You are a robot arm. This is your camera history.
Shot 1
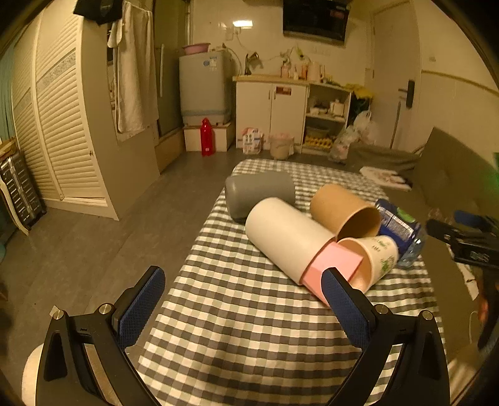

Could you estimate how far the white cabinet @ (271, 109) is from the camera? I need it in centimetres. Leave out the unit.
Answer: 171.0
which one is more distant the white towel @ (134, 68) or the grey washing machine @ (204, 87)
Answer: grey washing machine
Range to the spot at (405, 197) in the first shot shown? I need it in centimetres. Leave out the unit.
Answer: 75.1
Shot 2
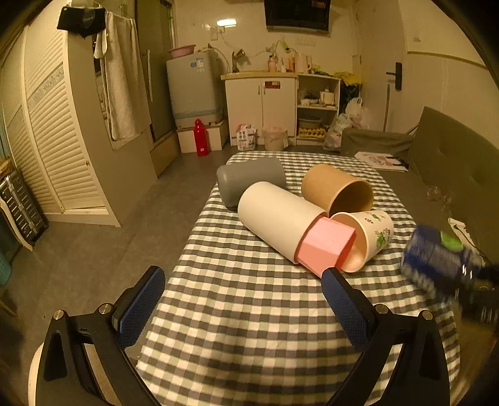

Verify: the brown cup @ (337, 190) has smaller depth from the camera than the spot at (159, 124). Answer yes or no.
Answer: Yes
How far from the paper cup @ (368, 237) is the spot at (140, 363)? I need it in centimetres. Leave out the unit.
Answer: 26.9
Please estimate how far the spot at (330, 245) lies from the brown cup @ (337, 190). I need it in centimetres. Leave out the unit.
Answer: 7.7
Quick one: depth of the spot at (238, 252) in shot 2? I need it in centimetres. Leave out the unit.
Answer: 24.6
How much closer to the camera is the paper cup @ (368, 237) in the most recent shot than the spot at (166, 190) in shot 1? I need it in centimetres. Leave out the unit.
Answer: 117.3
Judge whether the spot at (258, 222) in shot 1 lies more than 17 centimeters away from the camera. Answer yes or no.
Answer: Yes
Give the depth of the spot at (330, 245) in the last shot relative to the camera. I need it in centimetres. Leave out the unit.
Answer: 16.9
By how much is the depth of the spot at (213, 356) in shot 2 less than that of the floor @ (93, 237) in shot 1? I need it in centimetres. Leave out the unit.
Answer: 79.0
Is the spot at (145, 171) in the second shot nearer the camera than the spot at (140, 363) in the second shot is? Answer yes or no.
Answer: No
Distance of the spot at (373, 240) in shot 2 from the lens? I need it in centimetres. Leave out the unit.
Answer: 17.0
